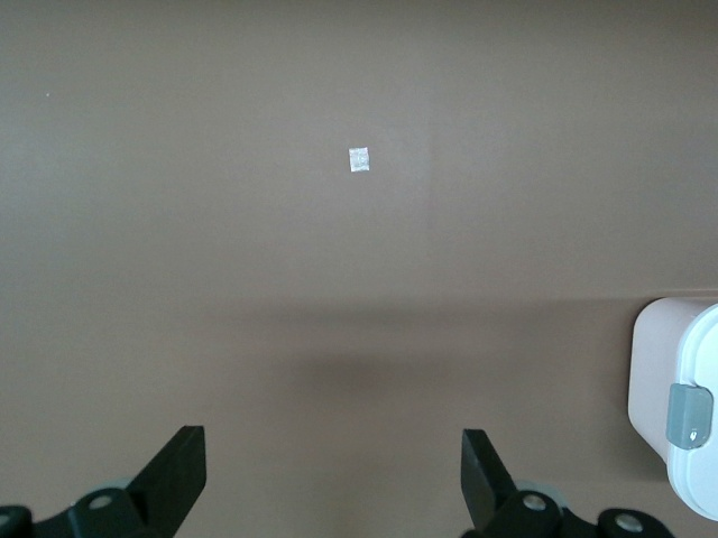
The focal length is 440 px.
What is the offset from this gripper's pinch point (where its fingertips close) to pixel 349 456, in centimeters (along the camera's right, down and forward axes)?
(-0.8, 19.6, 44.7)

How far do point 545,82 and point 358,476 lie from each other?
0.578 m

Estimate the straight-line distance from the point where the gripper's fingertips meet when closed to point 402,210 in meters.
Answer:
0.424

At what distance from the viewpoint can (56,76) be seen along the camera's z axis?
553 millimetres

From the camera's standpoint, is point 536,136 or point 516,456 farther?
point 516,456

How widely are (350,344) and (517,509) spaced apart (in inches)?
19.30

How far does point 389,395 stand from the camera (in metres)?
0.595

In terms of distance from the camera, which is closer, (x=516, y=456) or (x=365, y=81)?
(x=365, y=81)

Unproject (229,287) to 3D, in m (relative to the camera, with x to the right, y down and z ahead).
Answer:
(-0.179, 0.018, 0.584)

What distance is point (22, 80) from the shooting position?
1.825 feet

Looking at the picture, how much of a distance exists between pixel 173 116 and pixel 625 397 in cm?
70.2

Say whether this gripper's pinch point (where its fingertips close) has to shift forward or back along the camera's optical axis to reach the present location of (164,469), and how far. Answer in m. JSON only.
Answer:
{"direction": "back", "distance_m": 0.044}

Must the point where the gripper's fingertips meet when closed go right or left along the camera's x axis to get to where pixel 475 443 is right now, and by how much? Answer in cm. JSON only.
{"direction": "right", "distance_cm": 4.6}

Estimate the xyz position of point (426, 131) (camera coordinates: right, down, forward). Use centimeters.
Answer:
(8.0, -17.8, 54.2)

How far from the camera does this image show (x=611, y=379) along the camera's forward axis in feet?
1.895

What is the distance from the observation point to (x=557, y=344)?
574 millimetres

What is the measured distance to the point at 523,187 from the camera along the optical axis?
1.793 feet

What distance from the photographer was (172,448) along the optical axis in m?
0.131

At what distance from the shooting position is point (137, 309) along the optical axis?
0.595 metres

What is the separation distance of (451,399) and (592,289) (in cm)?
23.5

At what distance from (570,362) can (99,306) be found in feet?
2.118

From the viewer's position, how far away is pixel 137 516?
102 mm

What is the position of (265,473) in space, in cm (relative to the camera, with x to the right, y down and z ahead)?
(-14.0, 28.7, 62.2)

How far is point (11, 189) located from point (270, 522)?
0.587 meters
